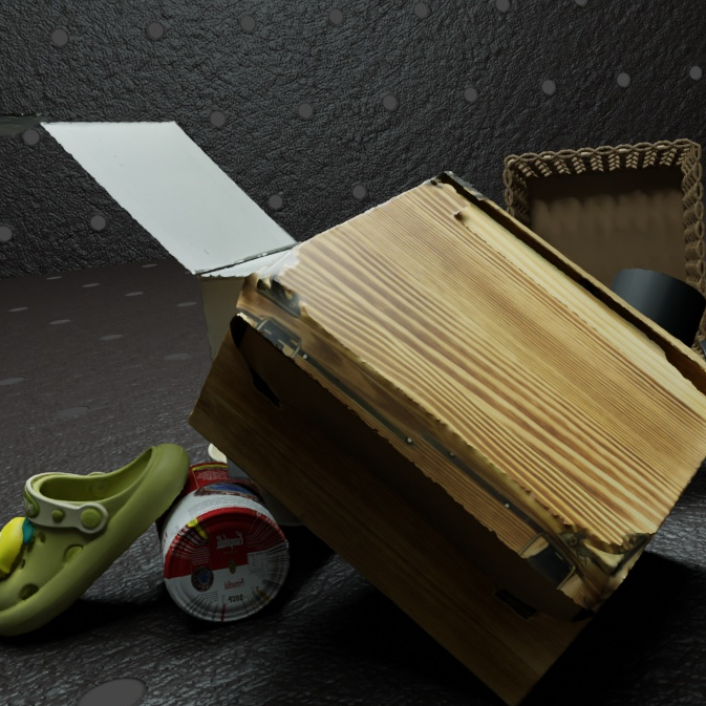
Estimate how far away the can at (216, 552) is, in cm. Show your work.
Endpoints: (221, 463), (221, 622)
Real size ≈ 12.1 cm
Size in pixels = 622 - 463 = 159 px
Focal length ≈ 960 px
Depth = focal length * real size / size in pixels = 960 * 12.1 / 159 = 73.1 cm
